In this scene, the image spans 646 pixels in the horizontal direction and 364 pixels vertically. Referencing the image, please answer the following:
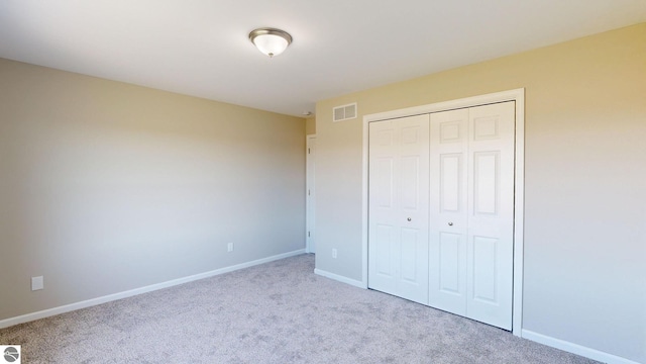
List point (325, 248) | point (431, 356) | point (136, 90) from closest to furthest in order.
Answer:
1. point (431, 356)
2. point (136, 90)
3. point (325, 248)

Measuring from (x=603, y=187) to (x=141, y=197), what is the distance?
4428mm

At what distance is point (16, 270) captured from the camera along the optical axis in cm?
281

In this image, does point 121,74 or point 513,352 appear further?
point 121,74

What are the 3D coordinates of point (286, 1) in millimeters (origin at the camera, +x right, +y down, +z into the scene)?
(-228, -1114, 1871)

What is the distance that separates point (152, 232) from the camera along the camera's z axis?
12.1ft

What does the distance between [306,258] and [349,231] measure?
147 centimetres

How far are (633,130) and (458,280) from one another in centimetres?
180

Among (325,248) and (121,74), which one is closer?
(121,74)

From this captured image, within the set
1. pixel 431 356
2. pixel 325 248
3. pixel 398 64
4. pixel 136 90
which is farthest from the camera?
pixel 325 248

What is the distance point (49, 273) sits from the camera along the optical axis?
298cm

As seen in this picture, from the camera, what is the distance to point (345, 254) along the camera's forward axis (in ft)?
13.0

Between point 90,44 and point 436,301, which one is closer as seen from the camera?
point 90,44

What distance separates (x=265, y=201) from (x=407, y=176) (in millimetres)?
2409

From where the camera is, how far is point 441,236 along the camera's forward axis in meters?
3.11

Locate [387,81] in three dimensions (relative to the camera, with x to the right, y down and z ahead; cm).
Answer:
(72, -113, 341)

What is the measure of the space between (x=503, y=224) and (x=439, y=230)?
591mm

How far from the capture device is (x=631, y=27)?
2.13 metres

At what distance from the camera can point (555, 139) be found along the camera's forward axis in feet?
7.97

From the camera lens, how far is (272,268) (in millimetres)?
4520

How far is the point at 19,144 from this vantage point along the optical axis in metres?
2.81

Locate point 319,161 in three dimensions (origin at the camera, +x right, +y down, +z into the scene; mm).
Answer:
(-50, -291, 4254)

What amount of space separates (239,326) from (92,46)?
270 centimetres
